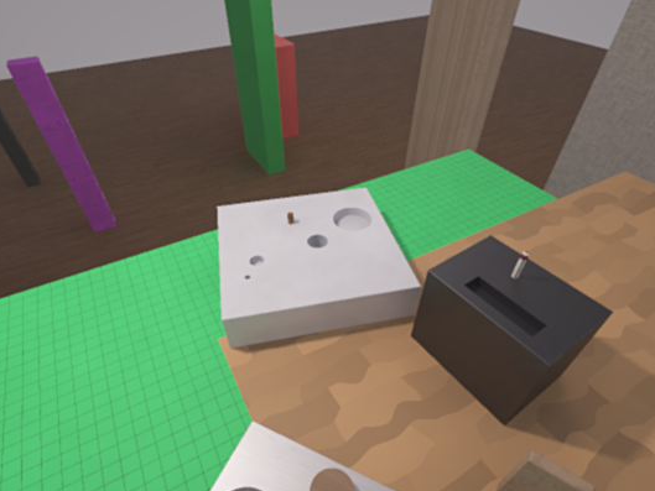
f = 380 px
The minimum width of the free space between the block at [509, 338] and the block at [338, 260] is 1.4 centimeters.
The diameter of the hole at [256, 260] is 1.3 centimeters.
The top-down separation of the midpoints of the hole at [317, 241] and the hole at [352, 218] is 4.7 centimeters.
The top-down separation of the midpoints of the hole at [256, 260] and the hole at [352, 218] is 10.3 centimeters.
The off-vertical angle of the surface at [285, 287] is 90 degrees.
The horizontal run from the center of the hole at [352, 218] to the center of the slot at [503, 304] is 16.5 centimeters.
